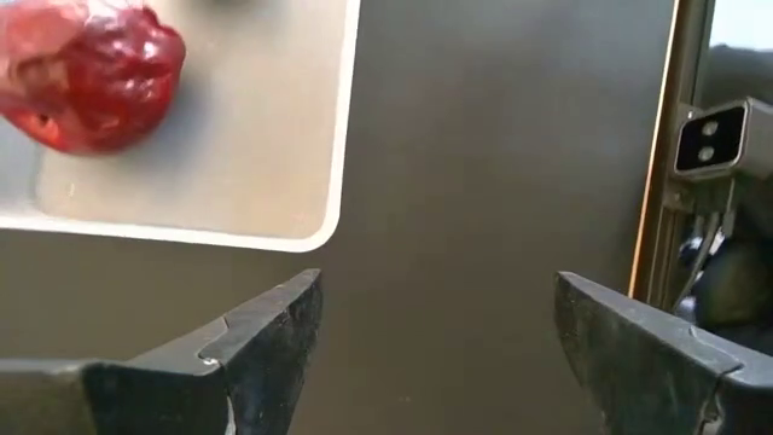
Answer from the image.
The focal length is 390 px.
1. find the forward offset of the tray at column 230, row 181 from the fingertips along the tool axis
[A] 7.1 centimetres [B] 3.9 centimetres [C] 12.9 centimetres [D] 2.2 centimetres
[C]
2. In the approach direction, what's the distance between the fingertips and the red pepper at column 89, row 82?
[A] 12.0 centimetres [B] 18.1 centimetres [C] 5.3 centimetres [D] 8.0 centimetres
[D]
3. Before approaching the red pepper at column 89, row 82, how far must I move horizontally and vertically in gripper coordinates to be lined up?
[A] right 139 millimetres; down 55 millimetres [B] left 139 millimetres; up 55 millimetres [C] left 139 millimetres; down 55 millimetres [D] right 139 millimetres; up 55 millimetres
[B]
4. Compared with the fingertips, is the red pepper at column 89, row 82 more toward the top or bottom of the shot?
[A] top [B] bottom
[A]
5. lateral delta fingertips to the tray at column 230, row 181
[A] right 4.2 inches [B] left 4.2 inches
[B]
